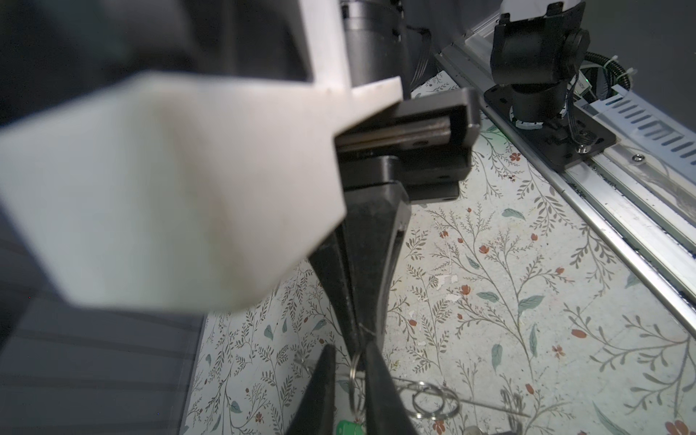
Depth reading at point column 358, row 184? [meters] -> 0.091 m
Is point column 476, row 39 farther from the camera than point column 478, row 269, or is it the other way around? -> point column 476, row 39
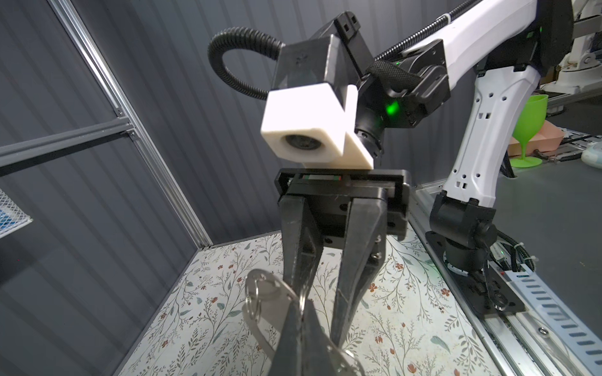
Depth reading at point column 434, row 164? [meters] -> 0.670 m
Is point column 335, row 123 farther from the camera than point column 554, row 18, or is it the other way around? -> point column 554, row 18
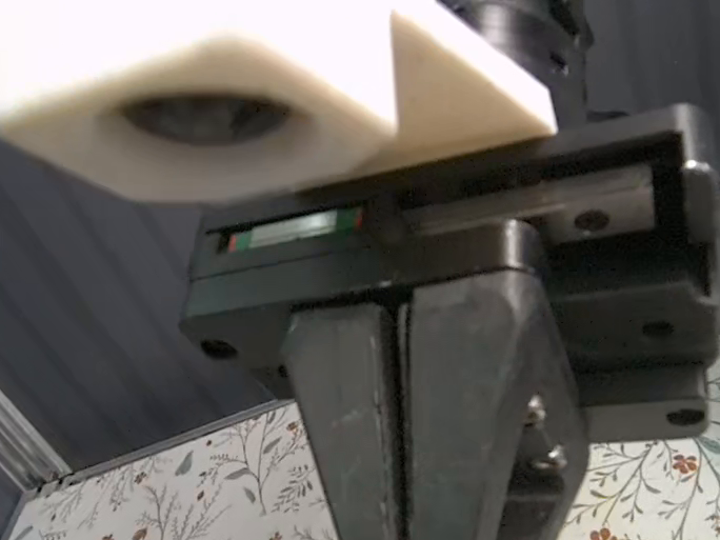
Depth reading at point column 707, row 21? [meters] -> 0.622 m
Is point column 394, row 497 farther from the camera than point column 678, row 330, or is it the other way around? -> point column 678, row 330
